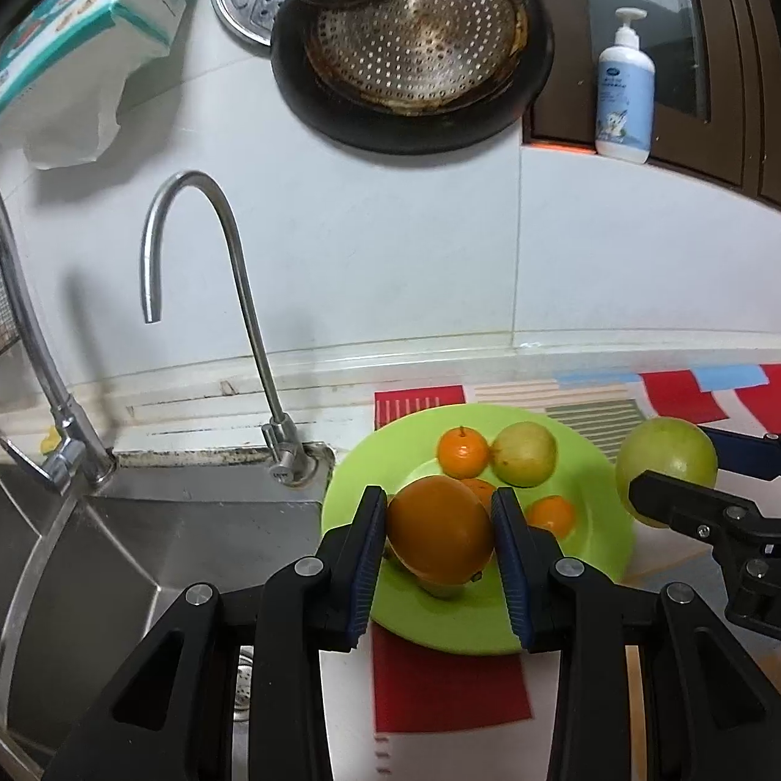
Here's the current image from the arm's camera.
depth from camera for the green plate
Reply in plain English.
=> I'd say 24.7 cm.
Does the yellow pear fit in 7 cm of space side to side? Yes or no?
=> Yes
Say the depth of the yellow pear. Reply in plain English.
=> The yellow pear sits about 25.6 cm away.
Tell me how far into the scene the soap bottle sits, measured from the camera. Reply in plain English.
=> I'd estimate 24.4 cm.
